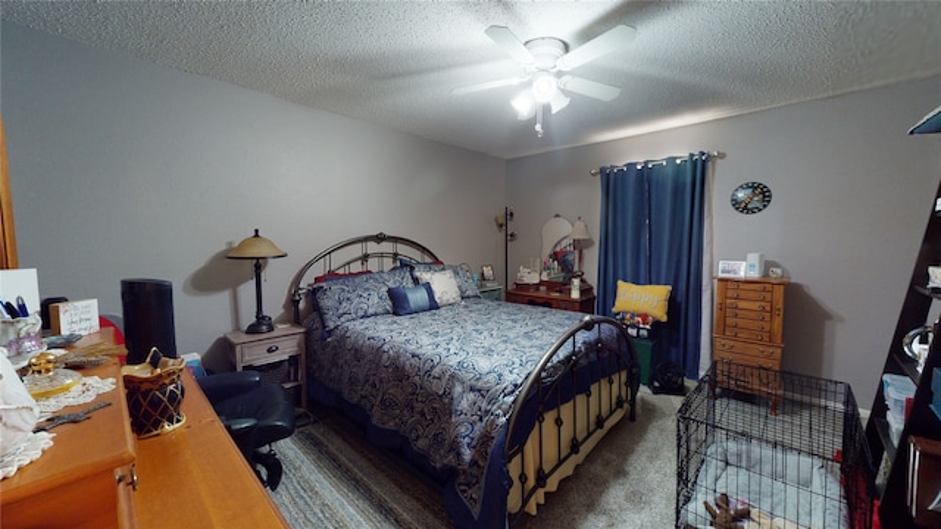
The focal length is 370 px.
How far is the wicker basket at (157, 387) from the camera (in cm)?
104.2
